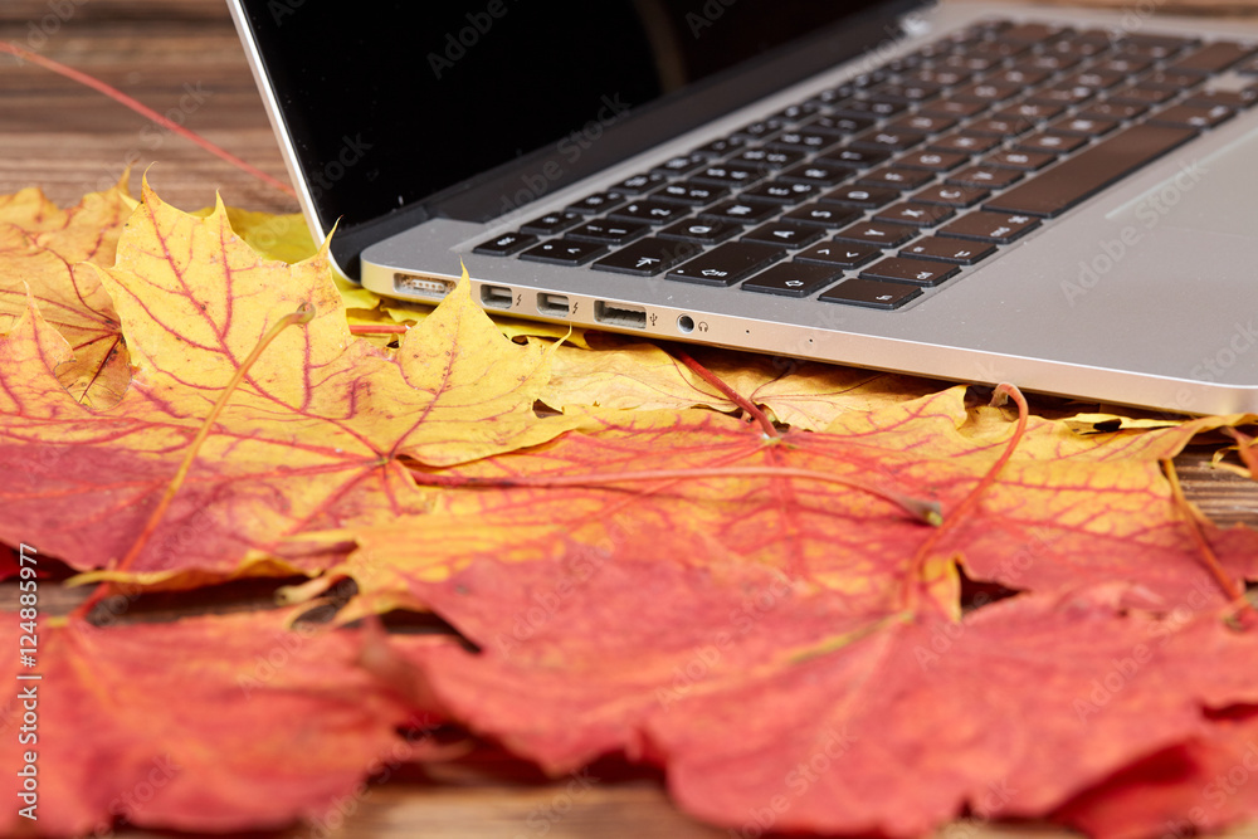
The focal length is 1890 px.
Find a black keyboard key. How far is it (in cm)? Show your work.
Location: (1090, 171)
Opposite edges: (989, 209), (1190, 128)
Apparent span = √((1190 - 989)² + (209 - 128)²) = 217 px
True span ≈ 5.7 cm
Distance = focal length · true span / apparent span = 1890 · 5.7 / 217 = 49.6 cm
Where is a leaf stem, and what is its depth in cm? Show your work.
Location: (672, 474)
Opposite edges: (411, 471), (936, 505)
Apparent span = √((936 - 411)² + (505 - 471)²) = 526 px
True span ≈ 9.8 cm
Distance = focal length · true span / apparent span = 1890 · 9.8 / 526 = 35.2 cm
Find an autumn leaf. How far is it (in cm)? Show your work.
Location: (742, 374)
Opposite edges: (557, 374), (931, 393)
Apparent span = √((931 - 557)² + (393 - 374)²) = 374 px
True span ≈ 8.2 cm
Distance = focal length · true span / apparent span = 1890 · 8.2 / 374 = 41.4 cm
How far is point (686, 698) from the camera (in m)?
0.312
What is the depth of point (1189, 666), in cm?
31.6
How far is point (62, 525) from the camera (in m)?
0.355
